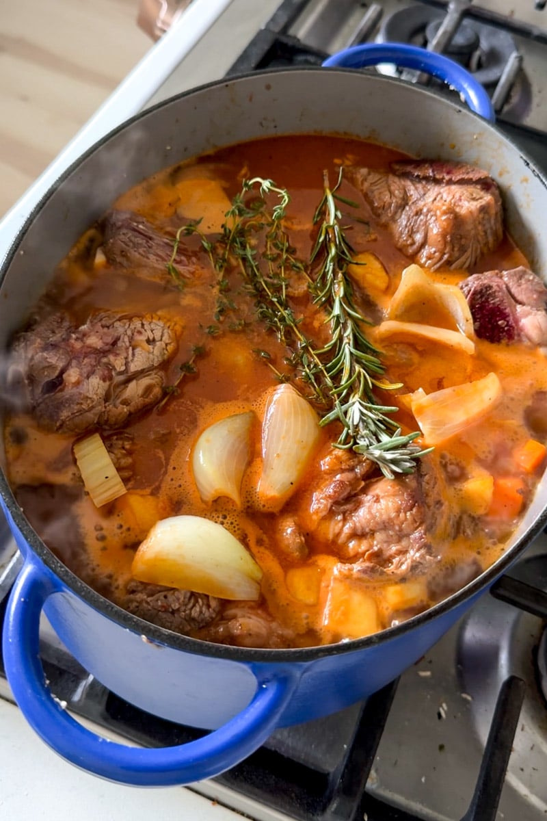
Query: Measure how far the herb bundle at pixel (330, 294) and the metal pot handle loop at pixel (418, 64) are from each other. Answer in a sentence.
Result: I get 160 millimeters.
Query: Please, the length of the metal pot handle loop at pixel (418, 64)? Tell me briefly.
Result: Somewhere around 92 millimeters.
